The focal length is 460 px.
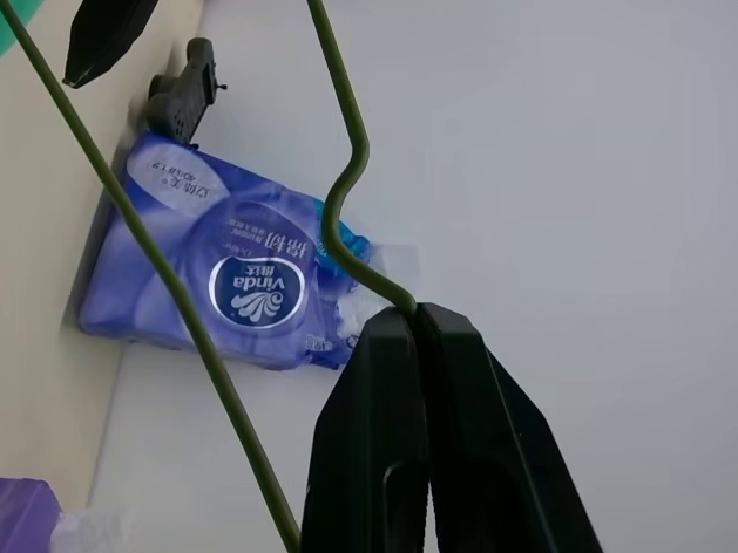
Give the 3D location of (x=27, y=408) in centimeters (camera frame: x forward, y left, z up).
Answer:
(42.8, 32.3, -12.5)

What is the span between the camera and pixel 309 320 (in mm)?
618

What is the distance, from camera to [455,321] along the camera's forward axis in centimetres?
8.3

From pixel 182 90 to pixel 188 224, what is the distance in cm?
19.4

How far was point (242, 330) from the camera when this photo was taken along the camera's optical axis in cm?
54.5

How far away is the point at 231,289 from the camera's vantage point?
0.55 m

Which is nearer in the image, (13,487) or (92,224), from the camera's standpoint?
(13,487)

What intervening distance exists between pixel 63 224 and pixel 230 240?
0.566 ft

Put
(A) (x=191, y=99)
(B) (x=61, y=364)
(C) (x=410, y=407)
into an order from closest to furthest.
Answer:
1. (C) (x=410, y=407)
2. (B) (x=61, y=364)
3. (A) (x=191, y=99)

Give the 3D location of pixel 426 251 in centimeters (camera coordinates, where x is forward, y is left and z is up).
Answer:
(72.0, -8.9, 3.9)

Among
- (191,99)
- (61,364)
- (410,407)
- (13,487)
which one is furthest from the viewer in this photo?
(191,99)

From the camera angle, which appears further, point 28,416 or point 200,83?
point 200,83

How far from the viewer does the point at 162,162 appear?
1.752 ft

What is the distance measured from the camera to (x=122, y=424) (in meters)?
0.61

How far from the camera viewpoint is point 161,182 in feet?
1.73

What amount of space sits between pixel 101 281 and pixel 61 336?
0.07 meters

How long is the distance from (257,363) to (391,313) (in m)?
0.52

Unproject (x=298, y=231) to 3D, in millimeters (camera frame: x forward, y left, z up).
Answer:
(609, 93, 59)

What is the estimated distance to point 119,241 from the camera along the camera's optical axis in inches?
19.29

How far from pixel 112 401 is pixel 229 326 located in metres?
0.23

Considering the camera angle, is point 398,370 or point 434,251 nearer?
point 398,370

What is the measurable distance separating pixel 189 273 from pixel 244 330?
0.301 feet

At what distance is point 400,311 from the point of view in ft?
0.30
